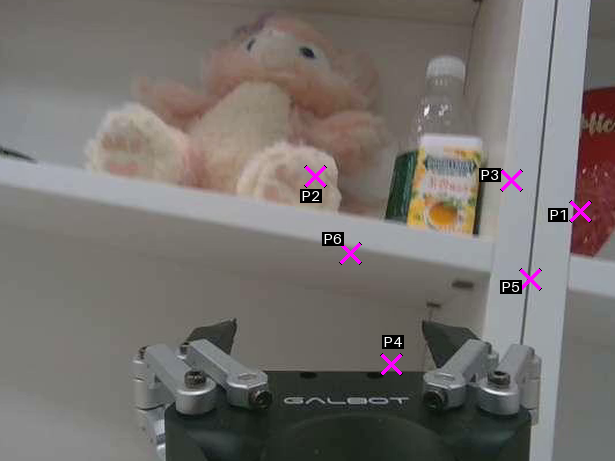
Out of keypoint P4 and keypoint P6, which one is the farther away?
Keypoint P4
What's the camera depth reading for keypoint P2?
Approximately 30.0 centimetres
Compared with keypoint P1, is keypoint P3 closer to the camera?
Yes
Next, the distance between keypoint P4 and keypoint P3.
Approximately 26.5 centimetres
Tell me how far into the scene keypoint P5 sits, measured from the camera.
Approximately 23.1 centimetres
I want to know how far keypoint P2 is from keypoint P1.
Approximately 25.1 centimetres
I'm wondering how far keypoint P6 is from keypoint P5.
Approximately 9.5 centimetres
